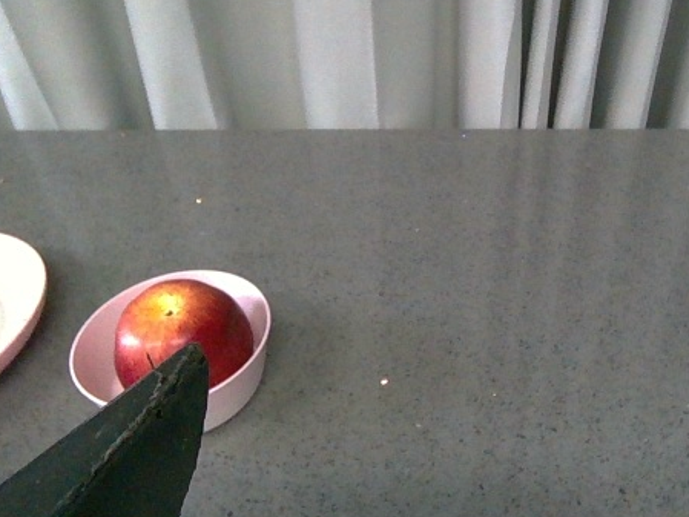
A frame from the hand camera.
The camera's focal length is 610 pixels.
**Going 10 centimeters along the direction the fingers point: short of the apple still?
A: Yes
B: No**
A: Yes

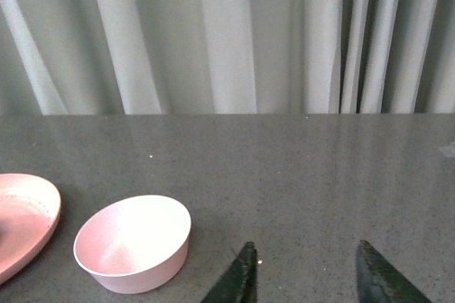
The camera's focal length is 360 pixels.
**Going 40 centimeters along the direction the fingers point: short of the bowl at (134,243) still?
A: No
B: Yes**
A: No

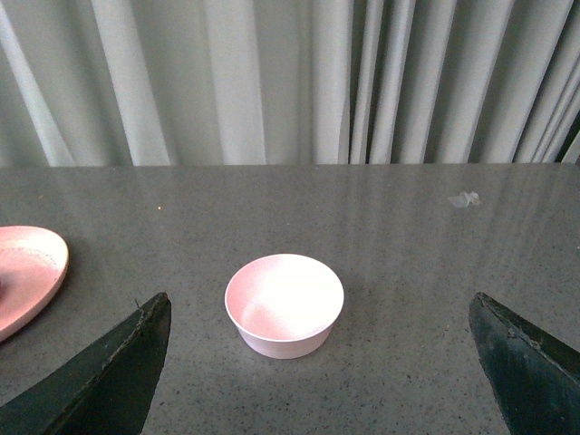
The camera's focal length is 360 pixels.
**Going 50 centimeters along the direction the fingers point: short of the bowl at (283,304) still?
A: Yes
B: No**
B: No

